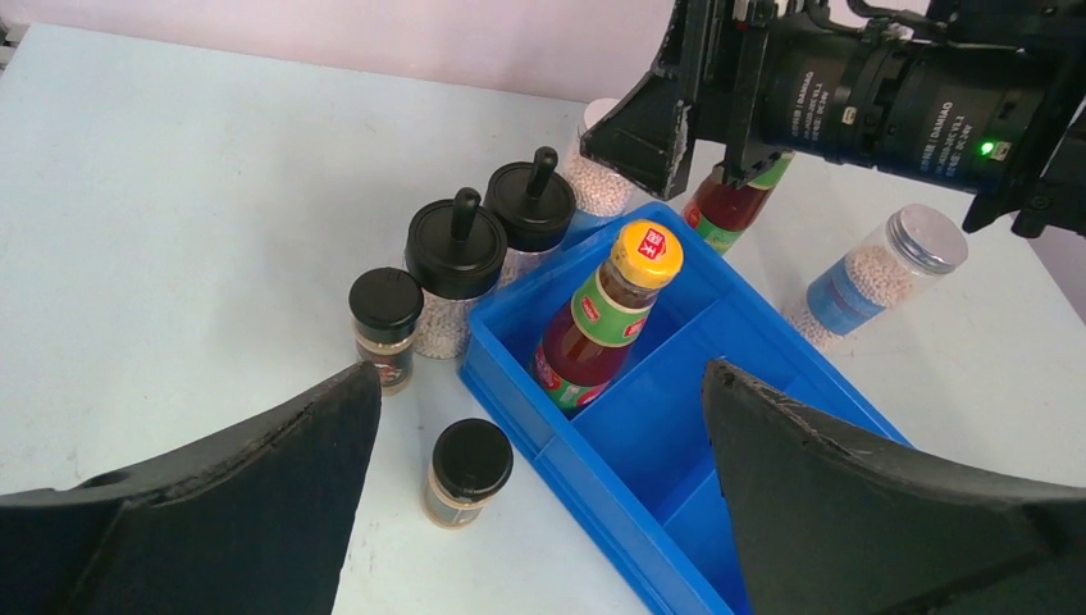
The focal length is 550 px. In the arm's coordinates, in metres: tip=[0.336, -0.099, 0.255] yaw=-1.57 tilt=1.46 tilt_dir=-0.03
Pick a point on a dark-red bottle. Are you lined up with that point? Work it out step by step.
Dark-red bottle: at (602, 319)
Spot straight below the gripper: (462, 507)
Error right in the image ≈ 0.059 m
Error up in the image ≈ 0.085 m
Image right, in the arm's axes = (cos(yaw), sin(yaw)) = (cos(-1.57), sin(-1.57)) = (0.001, -1.000)
Image up, in the arm's axes = (-sin(yaw), cos(yaw)) = (1.000, 0.001)
Move = error right · image right + error up · image up = 0.059 · (0.001, -1.000) + 0.085 · (1.000, 0.001) = (0.085, -0.059) m
Goal = tip + move = (0.336, -0.099) + (0.085, -0.059) = (0.421, -0.158) m
Length of the move = √(0.085² + (-0.059)²) = 0.103 m
Lined up (within 0.02 m)? 0.103 ≥ 0.02, so no
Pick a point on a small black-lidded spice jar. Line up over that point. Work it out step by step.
Small black-lidded spice jar: at (468, 470)
Spot straight below the gripper: (462, 507)
Error right in the image ≈ 0.000 m
Error up in the image ≈ 0.015 m
Image right, in the arm's axes = (cos(yaw), sin(yaw)) = (cos(-1.57), sin(-1.57)) = (0.001, -1.000)
Image up, in the arm's axes = (-sin(yaw), cos(yaw)) = (1.000, 0.001)
Move = error right · image right + error up · image up = 0.000 · (0.001, -1.000) + 0.015 · (1.000, 0.001) = (0.015, 0.000) m
Goal = tip + move = (0.336, -0.099) + (0.015, 0.000) = (0.351, -0.099) m
Length of the move = √(0.015² + 0.000²) = 0.015 m
Lined up already (within 0.02 m)? 0.015 < 0.02, so yes
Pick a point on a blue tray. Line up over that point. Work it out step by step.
Blue tray: at (560, 452)
Spot straight below the gripper: (462, 507)
Error right in the image ≈ 0.064 m
Error up in the image ≈ 0.046 m
Image right, in the arm's axes = (cos(yaw), sin(yaw)) = (cos(-1.57), sin(-1.57)) = (0.001, -1.000)
Image up, in the arm's axes = (-sin(yaw), cos(yaw)) = (1.000, 0.001)
Move = error right · image right + error up · image up = 0.064 · (0.001, -1.000) + 0.046 · (1.000, 0.001) = (0.046, -0.064) m
Goal = tip + move = (0.336, -0.099) + (0.046, -0.064) = (0.382, -0.163) m
Length of the move = √(0.046² + (-0.064)²) = 0.079 m
Lined up already (within 0.02 m)? 0.079 ≥ 0.02, so no
